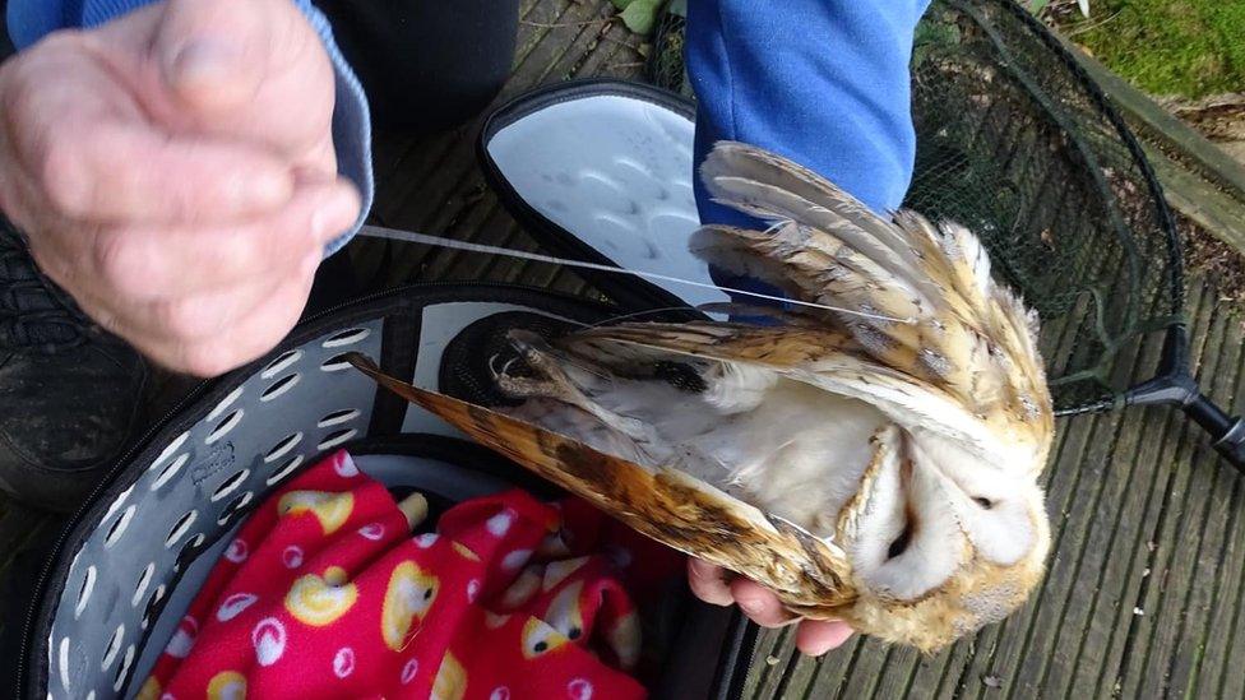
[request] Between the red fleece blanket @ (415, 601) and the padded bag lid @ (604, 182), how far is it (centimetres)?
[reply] Approx. 29.2 centimetres.
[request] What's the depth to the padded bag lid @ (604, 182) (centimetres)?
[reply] Approx. 76.2 centimetres.
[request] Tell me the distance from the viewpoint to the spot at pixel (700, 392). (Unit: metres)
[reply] Approx. 0.477 metres.
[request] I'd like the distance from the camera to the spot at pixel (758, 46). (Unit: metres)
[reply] Approx. 0.515 metres.
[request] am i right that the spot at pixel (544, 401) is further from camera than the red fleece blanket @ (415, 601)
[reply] No.
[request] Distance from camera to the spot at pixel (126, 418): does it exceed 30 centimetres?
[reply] Yes.
